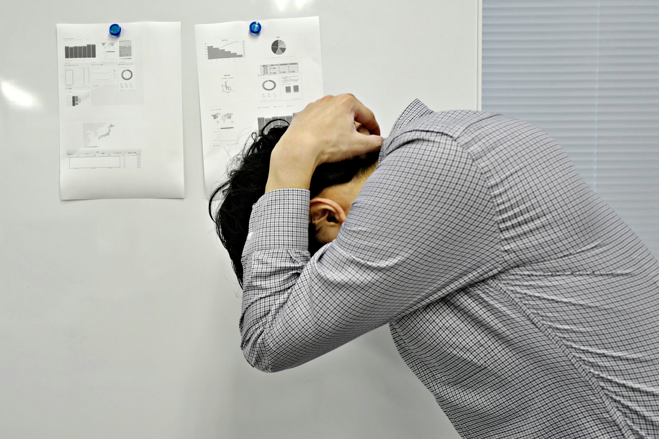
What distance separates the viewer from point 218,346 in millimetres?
939

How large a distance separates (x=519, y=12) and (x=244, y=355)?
1135mm

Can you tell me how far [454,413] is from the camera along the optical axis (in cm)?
59

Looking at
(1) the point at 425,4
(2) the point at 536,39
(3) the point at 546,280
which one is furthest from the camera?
(2) the point at 536,39

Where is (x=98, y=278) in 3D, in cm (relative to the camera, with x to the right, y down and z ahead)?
(-53, 13, 94)

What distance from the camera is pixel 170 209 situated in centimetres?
93

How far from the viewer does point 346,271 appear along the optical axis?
0.47 meters

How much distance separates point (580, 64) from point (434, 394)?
3.42 feet

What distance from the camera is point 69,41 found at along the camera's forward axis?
0.92 m

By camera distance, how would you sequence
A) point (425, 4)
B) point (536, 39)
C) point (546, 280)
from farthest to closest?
point (536, 39), point (425, 4), point (546, 280)

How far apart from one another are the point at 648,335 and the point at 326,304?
37cm

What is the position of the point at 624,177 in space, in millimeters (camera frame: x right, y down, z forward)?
(833, -119, 1165)

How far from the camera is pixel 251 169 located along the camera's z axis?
0.66 m

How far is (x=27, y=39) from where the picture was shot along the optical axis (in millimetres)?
920

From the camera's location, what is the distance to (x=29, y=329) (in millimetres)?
951

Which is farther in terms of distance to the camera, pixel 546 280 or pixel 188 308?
pixel 188 308

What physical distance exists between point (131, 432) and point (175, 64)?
841mm

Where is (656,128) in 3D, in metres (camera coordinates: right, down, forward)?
(0.92, -0.26, 1.17)

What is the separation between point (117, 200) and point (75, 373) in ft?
1.34

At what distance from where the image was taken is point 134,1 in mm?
909

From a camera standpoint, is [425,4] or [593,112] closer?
[425,4]

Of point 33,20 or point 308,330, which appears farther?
point 33,20

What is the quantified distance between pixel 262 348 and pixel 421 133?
1.09 feet
